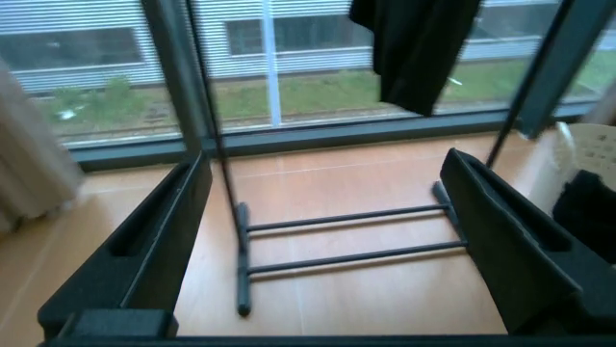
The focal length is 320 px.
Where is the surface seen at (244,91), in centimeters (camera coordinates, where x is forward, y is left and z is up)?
(134.6, 24.7, 35.2)

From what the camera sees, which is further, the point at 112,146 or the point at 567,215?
the point at 112,146

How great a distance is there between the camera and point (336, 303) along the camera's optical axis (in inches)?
35.99

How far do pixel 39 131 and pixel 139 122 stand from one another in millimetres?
332

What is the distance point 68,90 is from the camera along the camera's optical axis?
1.218 meters

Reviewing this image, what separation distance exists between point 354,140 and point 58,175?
118.1 cm

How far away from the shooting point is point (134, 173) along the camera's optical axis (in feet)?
4.681

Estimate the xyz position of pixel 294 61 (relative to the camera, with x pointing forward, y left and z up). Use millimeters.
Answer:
(1314, 37, 469)

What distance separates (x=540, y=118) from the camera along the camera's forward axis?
4.630 feet

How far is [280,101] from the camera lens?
1.388 metres

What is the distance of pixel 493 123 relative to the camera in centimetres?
154.1

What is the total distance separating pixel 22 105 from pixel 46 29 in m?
0.313

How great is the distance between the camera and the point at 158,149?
53.80 inches

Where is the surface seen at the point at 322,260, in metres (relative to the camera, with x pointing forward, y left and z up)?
(0.989, -0.062, -0.272)

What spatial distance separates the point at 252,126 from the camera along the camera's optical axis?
142.7cm

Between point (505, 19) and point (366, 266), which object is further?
point (505, 19)

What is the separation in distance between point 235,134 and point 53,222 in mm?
770

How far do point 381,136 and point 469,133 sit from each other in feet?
1.503

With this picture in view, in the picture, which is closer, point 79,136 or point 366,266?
point 366,266

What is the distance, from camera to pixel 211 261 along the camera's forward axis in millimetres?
1014

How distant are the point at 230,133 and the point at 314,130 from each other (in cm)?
38.1
